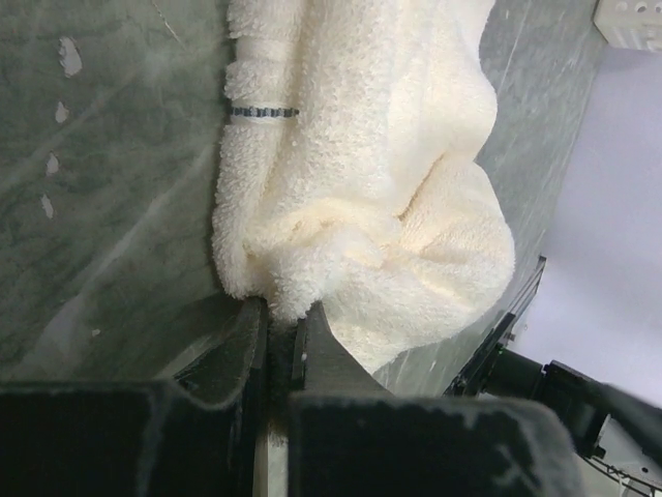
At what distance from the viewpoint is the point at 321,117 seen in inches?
4.71

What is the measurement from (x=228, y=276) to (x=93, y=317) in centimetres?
4.0

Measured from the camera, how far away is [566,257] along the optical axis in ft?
2.506

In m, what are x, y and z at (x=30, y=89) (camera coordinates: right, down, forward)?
(-0.057, -0.030, 0.081)

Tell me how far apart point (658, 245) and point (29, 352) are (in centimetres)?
80.6

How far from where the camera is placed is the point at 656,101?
62.9cm

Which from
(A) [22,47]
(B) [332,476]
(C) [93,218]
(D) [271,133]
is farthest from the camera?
(D) [271,133]

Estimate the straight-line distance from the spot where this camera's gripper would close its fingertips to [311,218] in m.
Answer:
0.030

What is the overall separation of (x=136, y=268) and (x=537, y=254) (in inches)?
27.05

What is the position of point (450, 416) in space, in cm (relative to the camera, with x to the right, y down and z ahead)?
(0.9, 1.2, 3.3)

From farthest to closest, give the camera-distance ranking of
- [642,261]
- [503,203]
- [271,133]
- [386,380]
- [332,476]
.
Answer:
[642,261]
[503,203]
[386,380]
[271,133]
[332,476]

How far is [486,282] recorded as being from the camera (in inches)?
6.89

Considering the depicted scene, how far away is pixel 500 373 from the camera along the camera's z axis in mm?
562

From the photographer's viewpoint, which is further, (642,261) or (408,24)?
(642,261)

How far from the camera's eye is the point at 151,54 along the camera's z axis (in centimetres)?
9.9

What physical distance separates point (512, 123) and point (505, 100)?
0.124 feet

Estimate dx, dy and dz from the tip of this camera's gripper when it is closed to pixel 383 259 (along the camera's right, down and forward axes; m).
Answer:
(0.032, -0.015, 0.012)

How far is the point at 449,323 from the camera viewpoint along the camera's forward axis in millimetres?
165

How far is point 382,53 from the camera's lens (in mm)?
118

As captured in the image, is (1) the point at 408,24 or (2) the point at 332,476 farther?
(1) the point at 408,24

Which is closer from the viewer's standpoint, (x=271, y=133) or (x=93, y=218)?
(x=93, y=218)

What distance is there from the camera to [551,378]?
1.748ft

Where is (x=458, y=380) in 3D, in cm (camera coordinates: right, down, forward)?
(14.1, 14.7, 50.2)

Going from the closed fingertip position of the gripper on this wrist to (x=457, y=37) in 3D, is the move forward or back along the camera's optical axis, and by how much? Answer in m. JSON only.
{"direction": "forward", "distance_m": 0.024}

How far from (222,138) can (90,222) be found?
0.042m

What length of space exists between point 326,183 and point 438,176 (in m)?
0.079

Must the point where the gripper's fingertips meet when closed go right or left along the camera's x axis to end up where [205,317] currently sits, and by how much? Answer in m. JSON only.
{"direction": "left", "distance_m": 0.027}
